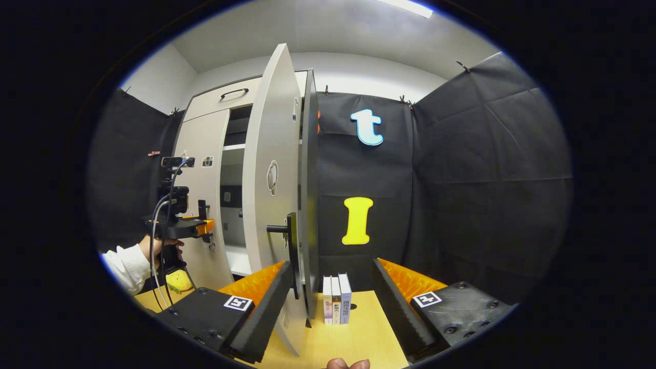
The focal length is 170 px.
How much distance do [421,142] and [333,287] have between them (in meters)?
0.763

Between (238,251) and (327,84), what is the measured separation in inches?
37.97

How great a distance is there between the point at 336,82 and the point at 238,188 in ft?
2.592

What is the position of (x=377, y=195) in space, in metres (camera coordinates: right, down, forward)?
(0.220, 0.033, 0.717)

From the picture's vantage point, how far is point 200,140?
12.30 inches

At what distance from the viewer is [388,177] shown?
28.43 inches

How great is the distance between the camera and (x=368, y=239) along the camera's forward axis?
2.324 ft

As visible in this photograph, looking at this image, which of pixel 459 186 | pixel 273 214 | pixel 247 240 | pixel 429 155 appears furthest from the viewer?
pixel 429 155

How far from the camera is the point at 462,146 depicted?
42.1cm

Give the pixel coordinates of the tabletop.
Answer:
[358, 337]

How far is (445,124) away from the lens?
1.624ft

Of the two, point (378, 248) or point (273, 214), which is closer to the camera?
point (273, 214)

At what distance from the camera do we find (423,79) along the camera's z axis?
0.789 meters

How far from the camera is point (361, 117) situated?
712 mm

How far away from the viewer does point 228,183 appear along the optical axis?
486mm

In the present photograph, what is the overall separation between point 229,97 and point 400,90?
3.037 feet

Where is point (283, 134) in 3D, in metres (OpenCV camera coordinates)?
(-0.055, -0.074, 0.183)

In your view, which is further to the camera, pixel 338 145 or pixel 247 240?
pixel 338 145
